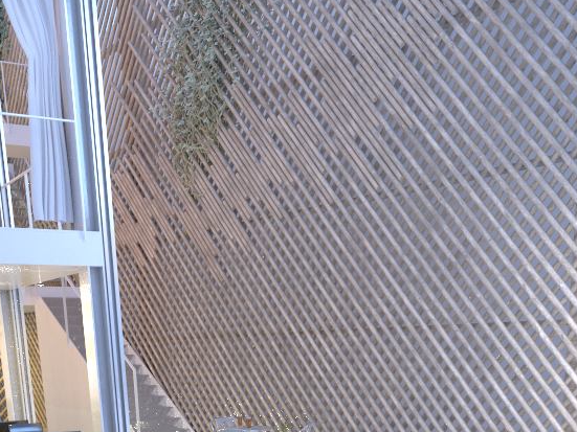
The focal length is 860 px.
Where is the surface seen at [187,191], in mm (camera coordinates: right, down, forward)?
(-779, -155, 7435)

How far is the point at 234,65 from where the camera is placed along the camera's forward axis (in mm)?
7095

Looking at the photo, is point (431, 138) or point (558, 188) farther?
point (558, 188)

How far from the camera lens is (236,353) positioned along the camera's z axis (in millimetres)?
6822

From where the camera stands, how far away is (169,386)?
7.62m

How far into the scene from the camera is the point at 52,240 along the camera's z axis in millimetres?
4686

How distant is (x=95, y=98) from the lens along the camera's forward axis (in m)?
4.94

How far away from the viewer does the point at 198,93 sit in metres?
7.21

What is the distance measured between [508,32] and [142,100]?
3.81 meters

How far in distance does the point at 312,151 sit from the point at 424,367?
1.68m

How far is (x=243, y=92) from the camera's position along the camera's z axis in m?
6.86

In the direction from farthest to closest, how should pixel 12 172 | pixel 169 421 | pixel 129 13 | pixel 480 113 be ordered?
pixel 12 172 → pixel 129 13 → pixel 169 421 → pixel 480 113

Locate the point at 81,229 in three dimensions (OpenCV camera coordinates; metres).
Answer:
(-1.06, 0.07, 4.82)

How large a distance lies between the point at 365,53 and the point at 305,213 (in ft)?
3.54

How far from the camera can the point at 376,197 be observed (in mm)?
5713

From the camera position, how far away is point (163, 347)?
7787 millimetres

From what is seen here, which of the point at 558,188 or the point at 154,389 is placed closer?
the point at 558,188

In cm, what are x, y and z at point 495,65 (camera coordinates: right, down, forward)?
(107, -70, 518)

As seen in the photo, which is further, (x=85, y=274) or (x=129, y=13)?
(x=129, y=13)

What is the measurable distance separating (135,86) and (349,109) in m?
2.78

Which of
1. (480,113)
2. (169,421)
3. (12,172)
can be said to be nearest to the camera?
(480,113)

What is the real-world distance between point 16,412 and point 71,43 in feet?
8.60

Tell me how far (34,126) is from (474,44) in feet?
7.46
